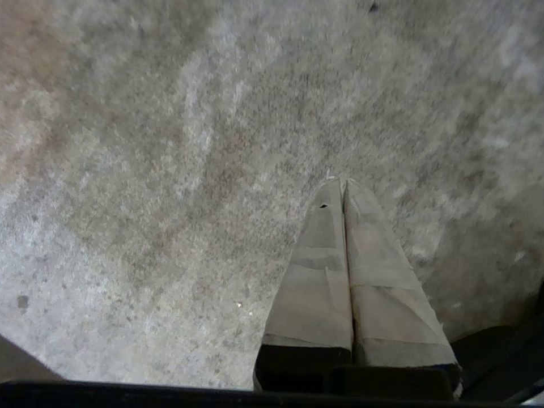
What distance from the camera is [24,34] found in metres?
0.550

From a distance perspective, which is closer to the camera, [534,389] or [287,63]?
[534,389]

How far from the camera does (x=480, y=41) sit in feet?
1.522

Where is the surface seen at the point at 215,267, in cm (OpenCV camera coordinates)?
(-8.3, 9.5, 55.9)

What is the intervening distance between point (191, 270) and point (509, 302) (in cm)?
47.9

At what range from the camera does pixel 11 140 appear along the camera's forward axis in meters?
0.575

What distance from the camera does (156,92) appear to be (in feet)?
1.755

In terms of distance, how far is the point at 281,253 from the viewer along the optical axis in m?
0.542

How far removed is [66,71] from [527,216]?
688 mm

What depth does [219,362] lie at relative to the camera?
1.907 ft

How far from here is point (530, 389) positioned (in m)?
0.280

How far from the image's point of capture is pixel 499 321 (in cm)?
51.3

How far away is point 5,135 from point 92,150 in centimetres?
13.3

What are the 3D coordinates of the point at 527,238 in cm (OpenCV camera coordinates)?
(36.7, 4.9, 49.0)

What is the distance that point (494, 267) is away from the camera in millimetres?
503

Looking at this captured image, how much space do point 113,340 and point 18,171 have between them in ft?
0.960

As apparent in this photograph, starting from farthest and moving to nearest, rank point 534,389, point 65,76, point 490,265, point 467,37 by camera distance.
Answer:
1. point 65,76
2. point 490,265
3. point 467,37
4. point 534,389

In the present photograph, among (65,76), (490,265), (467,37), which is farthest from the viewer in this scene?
(65,76)

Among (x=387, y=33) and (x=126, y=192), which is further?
(x=126, y=192)

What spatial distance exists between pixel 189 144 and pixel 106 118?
12.5 cm

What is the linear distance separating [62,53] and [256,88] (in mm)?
280

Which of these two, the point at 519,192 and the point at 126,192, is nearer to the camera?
the point at 519,192

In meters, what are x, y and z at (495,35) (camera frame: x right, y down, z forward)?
(0.297, -0.224, 0.460)
